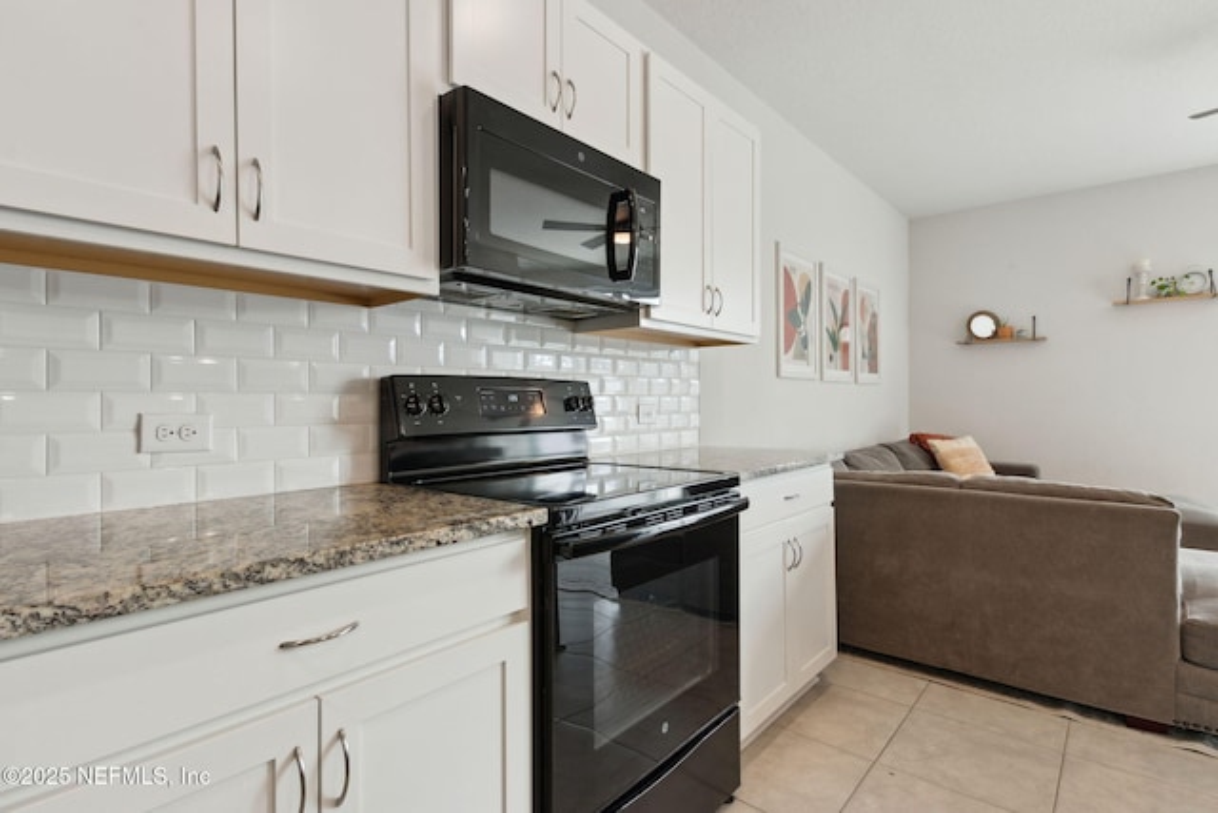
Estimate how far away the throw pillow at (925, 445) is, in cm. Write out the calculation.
Edge pixels: (908, 436), (953, 439)
True size ≈ 34.4 cm
Size in pixels = √((953 − 908)² + (439 − 436)²) = 45 px
Focal length ≈ 600 px
Depth = focal length × true size ÷ size in pixels = 600 × 34.4 ÷ 45 = 458.7 cm
